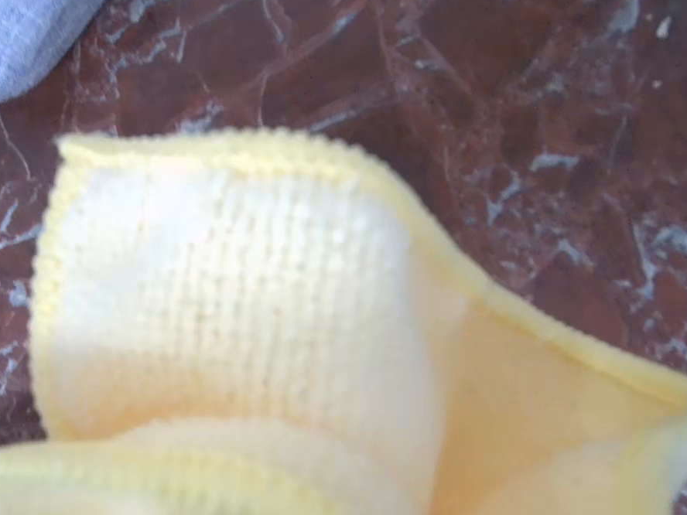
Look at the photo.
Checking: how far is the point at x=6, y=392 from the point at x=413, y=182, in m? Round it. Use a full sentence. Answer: Measured in 3D, the distance from the point at x=6, y=392 to the point at x=413, y=182 is 0.16 meters.
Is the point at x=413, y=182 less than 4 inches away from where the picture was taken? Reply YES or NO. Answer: NO
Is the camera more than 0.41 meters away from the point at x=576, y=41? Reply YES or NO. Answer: NO
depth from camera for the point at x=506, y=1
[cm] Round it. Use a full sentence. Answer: The point at x=506, y=1 has a depth from the camera of 19 centimeters.
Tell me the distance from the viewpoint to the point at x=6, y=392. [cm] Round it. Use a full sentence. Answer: The point at x=6, y=392 lies at roughly 17 centimeters from the camera.
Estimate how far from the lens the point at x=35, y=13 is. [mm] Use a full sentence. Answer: The point at x=35, y=13 appears at a camera distance of 149 millimeters.
